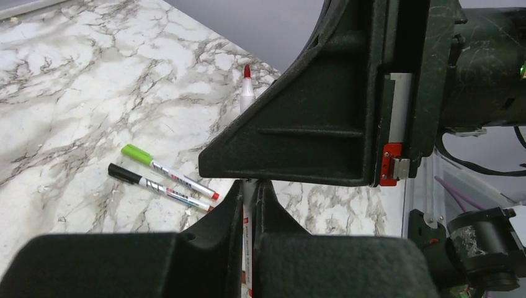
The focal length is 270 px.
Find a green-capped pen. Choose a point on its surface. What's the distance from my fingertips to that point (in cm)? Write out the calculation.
Where the fingertips would meet: pixel (252, 185), depth ≈ 14.9 cm
Green-capped pen: pixel (130, 150), depth ≈ 35.1 cm
Ahead = object depth − fingertip depth = 35.1 − 14.9 = 20.2 cm
Right of the fingertips ≈ -17.0 cm
Down from the fingertips ≈ -2.1 cm
Straight-line distance = √(ahead² + right² + down²) = √(20.2² + (-17.0)² + (-2.1)²) = 26.5 cm
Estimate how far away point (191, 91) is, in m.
0.464
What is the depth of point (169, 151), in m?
0.382
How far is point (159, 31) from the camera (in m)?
0.525
